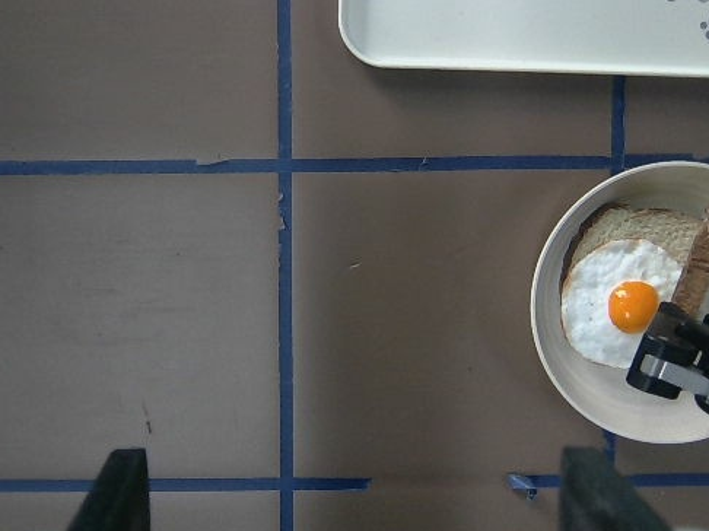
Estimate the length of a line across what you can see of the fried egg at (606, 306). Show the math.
Physical size ≈ 9.0 cm
Endpoints: (579, 350), (647, 241)
Apparent size = √((647 − 579)² + (350 − 241)²) = 128 px
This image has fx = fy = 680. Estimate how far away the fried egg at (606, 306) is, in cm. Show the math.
Distance = focal length × physical size ÷ apparent size = 680 × 9.0 ÷ 128 = 47.8 cm
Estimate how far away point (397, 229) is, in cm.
49.9
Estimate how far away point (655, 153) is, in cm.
49.4
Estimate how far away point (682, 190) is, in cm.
48.4
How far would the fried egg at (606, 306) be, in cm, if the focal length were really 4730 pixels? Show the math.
Distance = focal length × physical size ÷ apparent size = 4730 × 9.0 ÷ 128 = 332.6 cm
